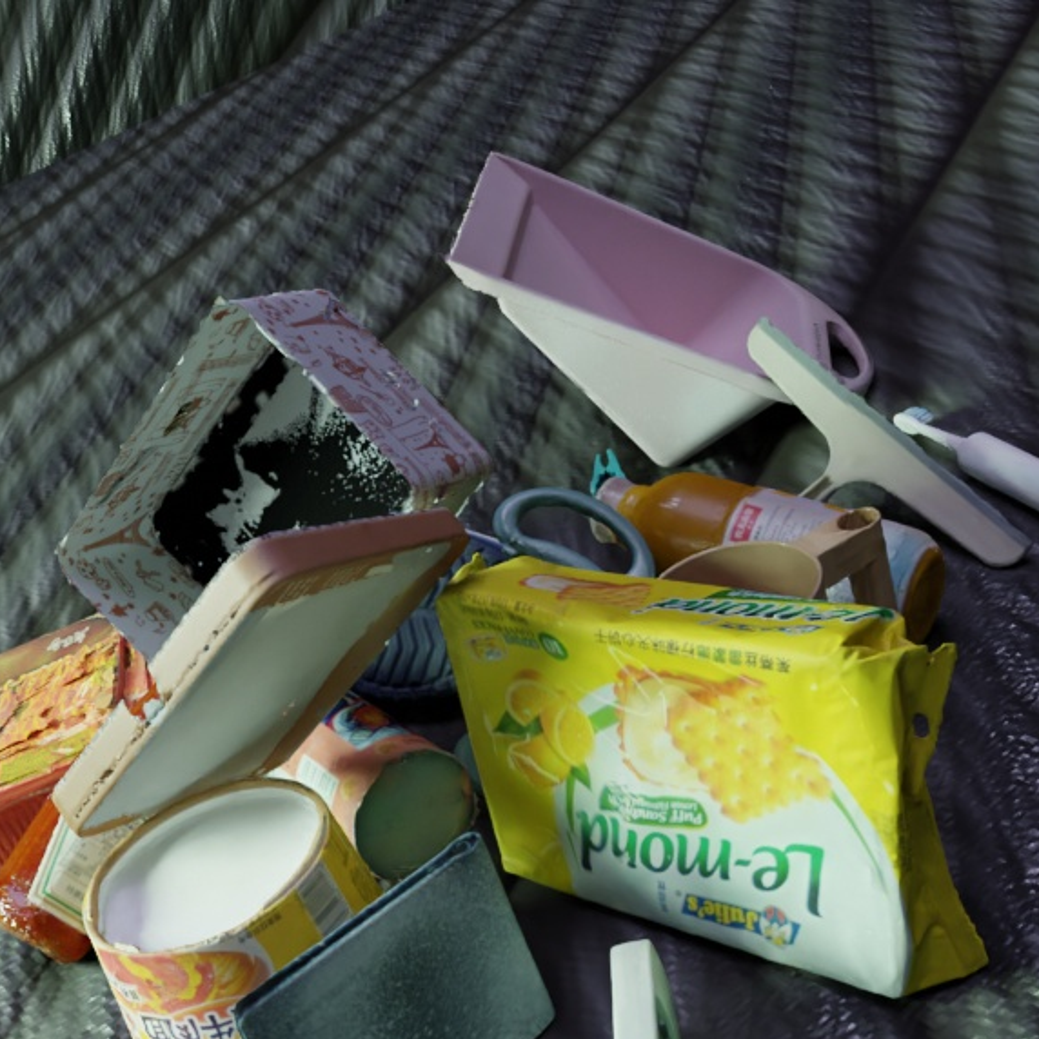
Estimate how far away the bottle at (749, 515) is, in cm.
87.3
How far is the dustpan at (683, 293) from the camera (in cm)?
110.5
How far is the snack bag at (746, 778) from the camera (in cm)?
69.8
